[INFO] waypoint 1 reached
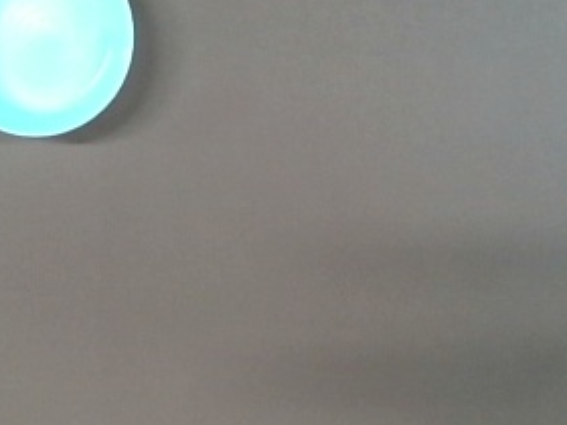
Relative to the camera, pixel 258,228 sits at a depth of 53.2 centimeters.
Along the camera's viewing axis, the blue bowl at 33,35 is 48.8 centimeters out.
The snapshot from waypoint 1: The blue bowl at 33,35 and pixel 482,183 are 31.1 centimeters apart.
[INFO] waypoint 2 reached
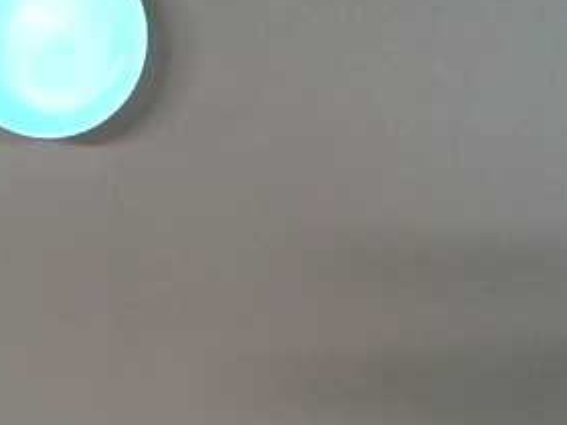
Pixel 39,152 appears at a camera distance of 50.3 centimeters.
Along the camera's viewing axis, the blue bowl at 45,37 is 48.8 centimeters out.
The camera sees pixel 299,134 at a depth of 52.5 centimeters.
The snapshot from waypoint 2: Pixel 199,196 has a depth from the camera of 52.1 centimeters.
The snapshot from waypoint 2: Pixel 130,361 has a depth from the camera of 53.0 centimeters.
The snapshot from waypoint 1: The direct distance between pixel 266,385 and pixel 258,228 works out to 11.2 centimeters.
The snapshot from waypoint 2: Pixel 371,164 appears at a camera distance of 53.3 centimeters.
